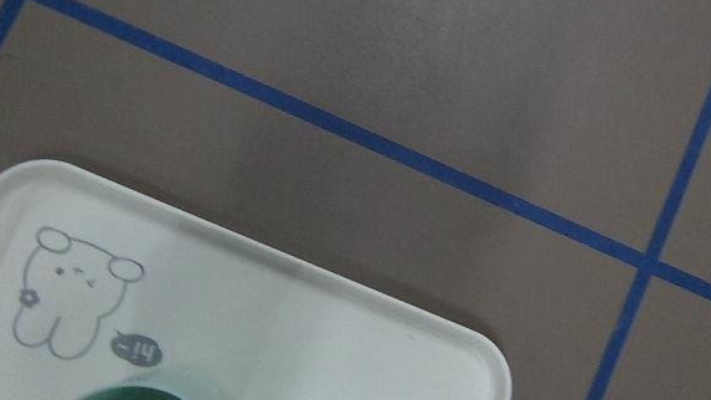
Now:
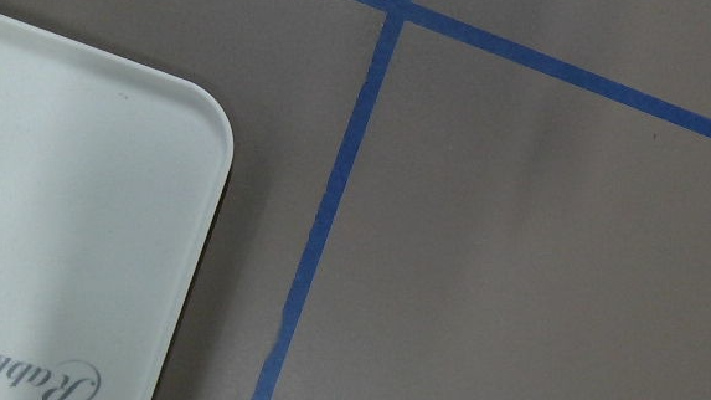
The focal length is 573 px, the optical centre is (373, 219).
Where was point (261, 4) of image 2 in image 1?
[530, 256]
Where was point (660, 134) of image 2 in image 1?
out of view
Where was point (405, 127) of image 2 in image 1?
[647, 370]
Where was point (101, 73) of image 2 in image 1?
[391, 314]
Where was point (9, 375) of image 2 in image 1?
out of view
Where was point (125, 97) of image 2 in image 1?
[411, 336]
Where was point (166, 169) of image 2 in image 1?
out of view
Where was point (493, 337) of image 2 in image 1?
out of view
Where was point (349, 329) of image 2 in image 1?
out of view
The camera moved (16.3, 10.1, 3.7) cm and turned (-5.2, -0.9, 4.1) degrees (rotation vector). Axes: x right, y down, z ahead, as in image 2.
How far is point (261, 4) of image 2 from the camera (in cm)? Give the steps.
Same point in image 1: (530, 256)
Lens distortion: small
With the camera's turn undone = (530, 256) rotated by (5.2, 0.9, -4.1) degrees = (540, 192)
Parallax in x = 540 - 261 = 279 px
Pixels from centre = 540 - 373 = 167 px
Depth = (focal length × move right - pixels from centre × move ahead) / parallax = (573 × 16.3 - 167 × 3.7) / 279 = (9339.9 - 617.9) / 279 = 8722 / 279 = 31.3 cm
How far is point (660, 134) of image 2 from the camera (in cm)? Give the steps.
Same point in image 1: out of view, so can't triangulate
Depth ≈ 33.5 cm
